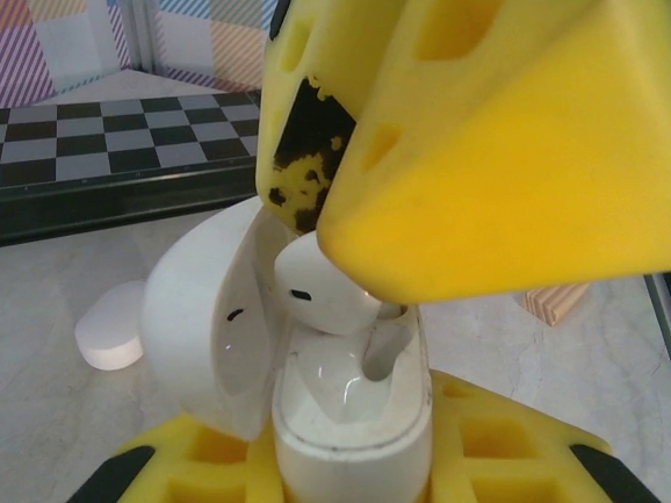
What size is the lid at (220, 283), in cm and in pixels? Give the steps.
Real span ≈ 2.9 cm
Endpoints: (201, 419), (231, 207)
Apparent span = √((231 − 201)² + (419 − 207)²) = 214 px
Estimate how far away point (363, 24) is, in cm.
6.3
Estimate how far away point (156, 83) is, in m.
0.662
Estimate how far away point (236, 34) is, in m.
0.695
